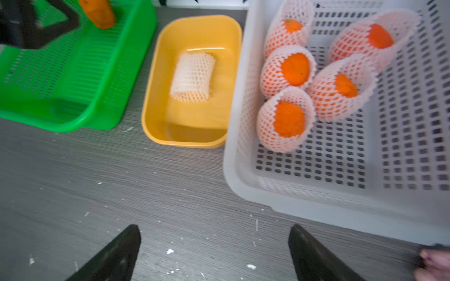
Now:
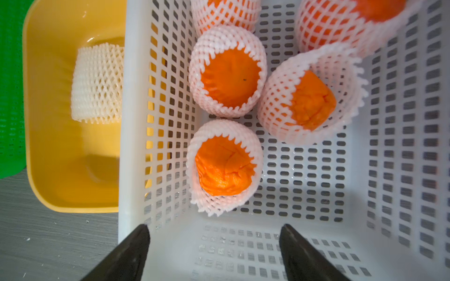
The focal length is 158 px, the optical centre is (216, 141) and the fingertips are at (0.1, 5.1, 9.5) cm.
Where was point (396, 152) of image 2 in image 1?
[399, 133]
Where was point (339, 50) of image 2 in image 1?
[361, 58]
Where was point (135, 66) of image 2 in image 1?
[248, 55]
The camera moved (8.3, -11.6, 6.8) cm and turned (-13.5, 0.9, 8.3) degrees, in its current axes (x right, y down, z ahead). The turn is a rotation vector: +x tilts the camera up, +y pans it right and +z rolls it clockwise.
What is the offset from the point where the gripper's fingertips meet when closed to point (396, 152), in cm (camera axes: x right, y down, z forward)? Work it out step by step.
Match in image 1: (399, 133)
Lens distortion: small
Without the rotation = (399, 133) rotated by (13.5, -0.9, -8.3) degrees = (398, 67)
Disparity in y = 67 − 152 = -85 px
Pixels from centre = 67 − 141 = -74 px
Depth = (focal length × move down − pixels from centre × move ahead) ÷ disparity = (158 × (-11.6) − (-74) × 6.8) ÷ (-85) = (-1832.8 − (-503.2)) ÷ (-85) = -1329.6 ÷ (-85) = 15.6 cm
Right of the camera ≈ 17.8 cm
Down from the camera ≈ 0.9 cm
Offset = (right, down, depth) − fingertips = (17.8, 0.9, 15.6) − (0.1, 5.1, 9.5) = (17.7, -4.2, 6.1) cm
Between the fingers? no
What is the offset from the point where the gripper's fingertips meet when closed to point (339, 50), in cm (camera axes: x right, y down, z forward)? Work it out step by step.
Match in image 1: (361, 58)
Lens distortion: small
Without the rotation = (361, 58) rotated by (13.5, -0.9, -8.3) degrees = (365, -21)
Disparity in y = -21 − 50 = -71 px
Pixels from centre = -21 − 141 = -162 px
Depth = (focal length × move down − pixels from centre × move ahead) ÷ disparity = (158 × (-11.6) − (-162) × 6.8) ÷ (-71) = (-1832.8 − (-1101.6)) ÷ (-71) = -731.2 ÷ (-71) = 10.3 cm
Right of the camera ≈ 8.1 cm
Down from the camera ≈ -5.6 cm
Offset = (right, down, depth) − fingertips = (8.1, -5.6, 10.3) − (0.1, 5.1, 9.5) = (8.0, -10.7, 0.8) cm
Between the fingers? no
